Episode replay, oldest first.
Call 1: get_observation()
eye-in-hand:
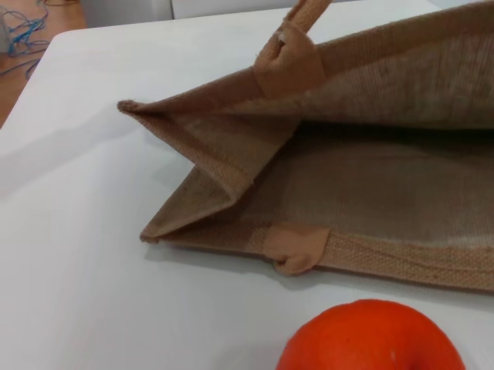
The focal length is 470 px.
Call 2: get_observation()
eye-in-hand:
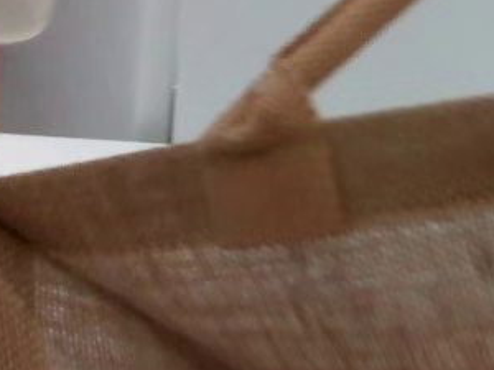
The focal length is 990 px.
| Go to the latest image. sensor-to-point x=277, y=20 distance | 82.3 centimeters |
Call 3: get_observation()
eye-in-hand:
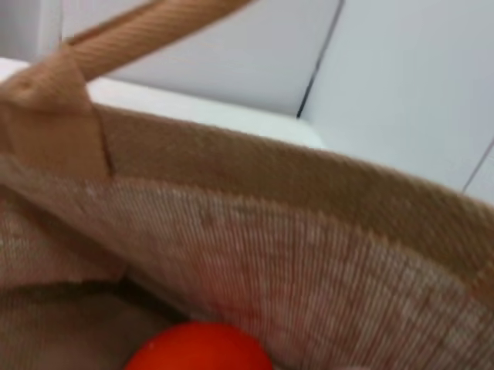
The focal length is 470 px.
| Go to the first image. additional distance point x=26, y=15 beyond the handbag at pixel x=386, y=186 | 308.6 centimeters |
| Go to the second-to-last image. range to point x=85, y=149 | 80.2 centimeters |
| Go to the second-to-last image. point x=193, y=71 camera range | 84.1 centimeters |
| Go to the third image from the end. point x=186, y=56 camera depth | 62.2 centimeters |
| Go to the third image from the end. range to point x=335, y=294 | 28.0 centimeters |
